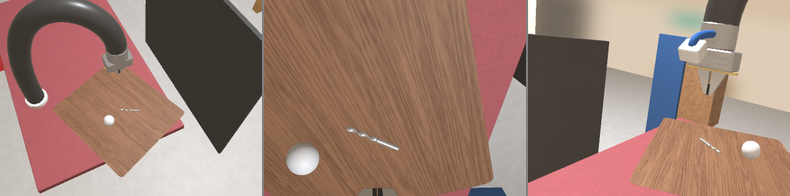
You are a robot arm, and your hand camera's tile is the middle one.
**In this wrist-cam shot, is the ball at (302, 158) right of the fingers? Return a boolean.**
false

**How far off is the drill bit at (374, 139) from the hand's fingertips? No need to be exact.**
17 cm

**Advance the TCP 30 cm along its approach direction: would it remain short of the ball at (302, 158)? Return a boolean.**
false

